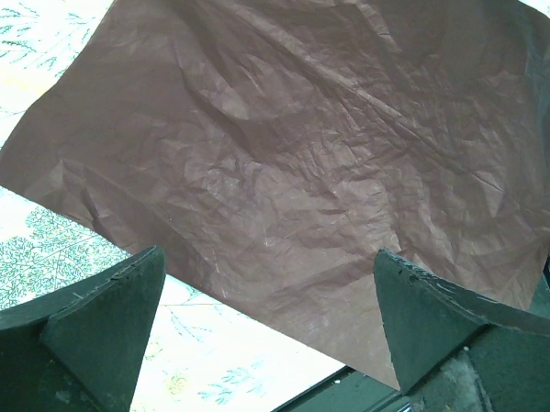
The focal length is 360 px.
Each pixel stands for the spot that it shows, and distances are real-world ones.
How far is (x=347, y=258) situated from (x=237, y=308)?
0.400 feet

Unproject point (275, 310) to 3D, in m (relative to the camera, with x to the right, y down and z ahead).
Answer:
(0.000, 0.098, 0.334)

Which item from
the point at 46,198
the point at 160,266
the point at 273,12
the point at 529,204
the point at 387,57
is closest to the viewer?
the point at 160,266

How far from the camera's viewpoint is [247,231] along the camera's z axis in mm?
337

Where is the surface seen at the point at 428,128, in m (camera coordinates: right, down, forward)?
(0.180, -0.090, 0.421)

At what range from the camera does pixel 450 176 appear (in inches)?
16.58

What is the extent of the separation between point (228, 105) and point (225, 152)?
47 mm

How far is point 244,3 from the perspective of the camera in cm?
36.8

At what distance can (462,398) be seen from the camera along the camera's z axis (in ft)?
0.262

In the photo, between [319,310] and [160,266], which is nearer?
[160,266]

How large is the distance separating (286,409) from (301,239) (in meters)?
0.158

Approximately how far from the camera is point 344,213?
37.1 centimetres

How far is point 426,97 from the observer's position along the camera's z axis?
16.75 inches

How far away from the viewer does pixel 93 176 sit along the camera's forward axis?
301mm

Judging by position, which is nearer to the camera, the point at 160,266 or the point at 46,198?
the point at 160,266

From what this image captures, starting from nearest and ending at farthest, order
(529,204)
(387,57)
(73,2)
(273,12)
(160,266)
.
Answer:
(160,266) < (73,2) < (273,12) < (387,57) < (529,204)

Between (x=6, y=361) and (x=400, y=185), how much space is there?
38.8cm

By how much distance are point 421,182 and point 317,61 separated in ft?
0.583

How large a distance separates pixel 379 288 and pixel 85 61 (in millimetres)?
314

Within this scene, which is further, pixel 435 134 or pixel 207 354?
pixel 435 134

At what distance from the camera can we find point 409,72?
0.423 meters

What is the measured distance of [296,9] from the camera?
15.21 inches

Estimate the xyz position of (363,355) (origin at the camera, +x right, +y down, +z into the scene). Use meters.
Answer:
(0.087, 0.149, 0.353)
